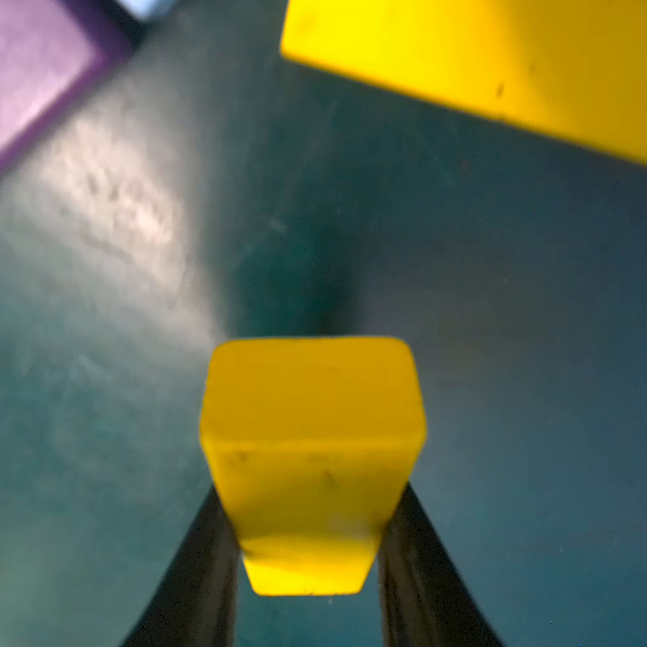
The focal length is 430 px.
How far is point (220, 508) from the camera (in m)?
0.080
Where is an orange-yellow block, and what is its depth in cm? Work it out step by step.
Position in the image: (314, 409)
Opposite edges: (210, 468), (412, 464)
Apparent size = sqrt((412 - 210)**2 + (468 - 464)**2) = 202 px
Physical size ~ 3.2 cm
Depth = focal length * physical size / apparent size = 430 * 3.2 / 202 = 6.8 cm
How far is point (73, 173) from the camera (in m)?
0.086
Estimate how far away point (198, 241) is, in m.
0.094
